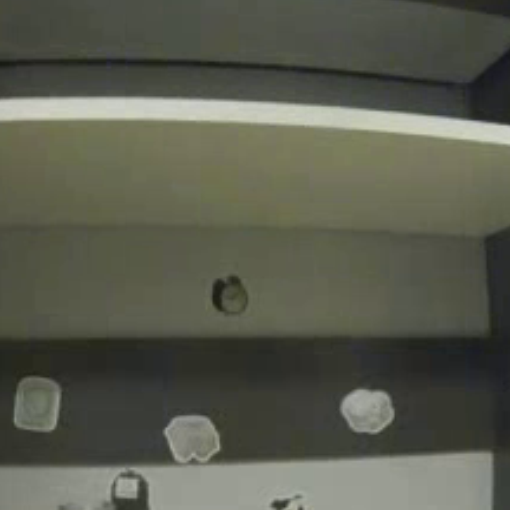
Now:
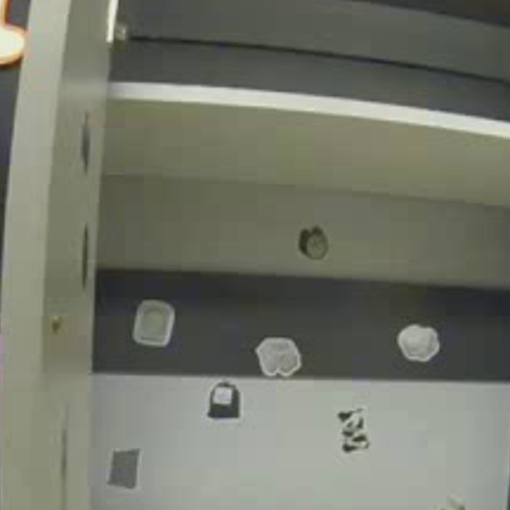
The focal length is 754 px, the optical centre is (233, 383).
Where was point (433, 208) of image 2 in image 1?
[376, 243]
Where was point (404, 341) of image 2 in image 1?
[349, 409]
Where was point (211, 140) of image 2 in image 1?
[70, 171]
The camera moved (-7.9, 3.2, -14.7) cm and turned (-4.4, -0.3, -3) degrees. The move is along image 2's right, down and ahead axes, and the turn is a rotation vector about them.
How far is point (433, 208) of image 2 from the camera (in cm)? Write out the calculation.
Match in image 1: (376, 243)
Lens distortion: too large to triangulate
Estimated depth ≈ 79.8 cm
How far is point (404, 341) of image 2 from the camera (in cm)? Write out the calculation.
Match in image 1: (349, 409)
Lens distortion: too large to triangulate
Estimated depth ≈ 79.8 cm
